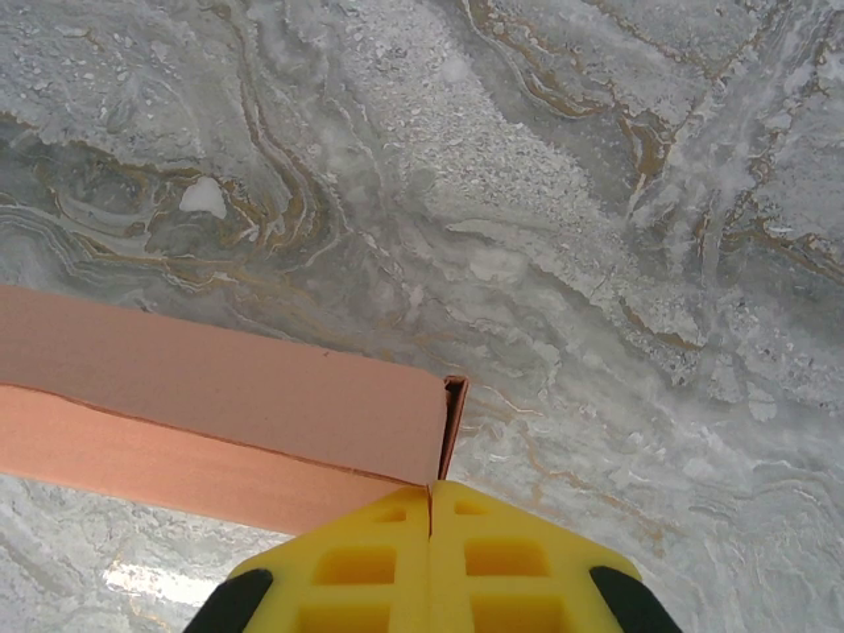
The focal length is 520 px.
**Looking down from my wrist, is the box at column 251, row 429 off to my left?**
Yep.

